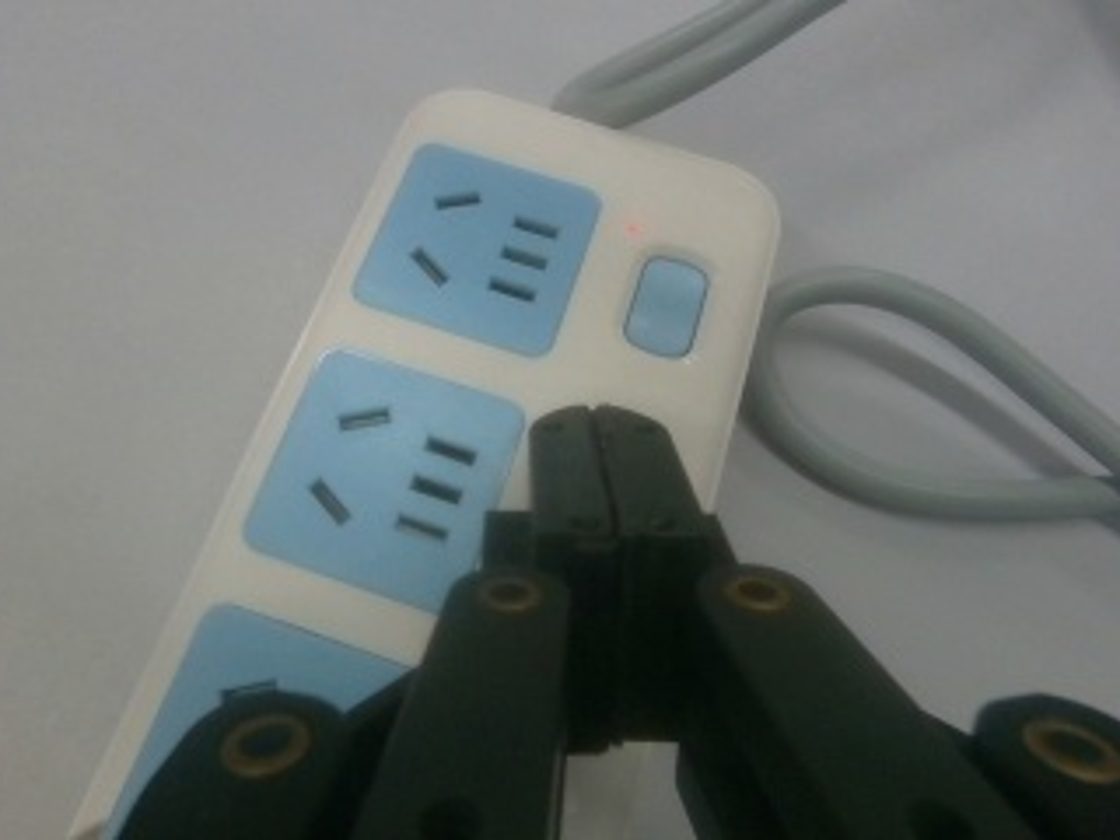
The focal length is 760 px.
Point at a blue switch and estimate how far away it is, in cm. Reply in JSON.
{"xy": [666, 302], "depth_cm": 12.7}
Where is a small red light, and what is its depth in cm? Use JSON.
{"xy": [631, 225], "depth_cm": 13.1}
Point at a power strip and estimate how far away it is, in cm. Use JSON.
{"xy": [309, 421], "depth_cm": 11.7}
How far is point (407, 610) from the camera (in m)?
0.108
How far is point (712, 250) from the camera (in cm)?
13.1
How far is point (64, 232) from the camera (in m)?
0.158
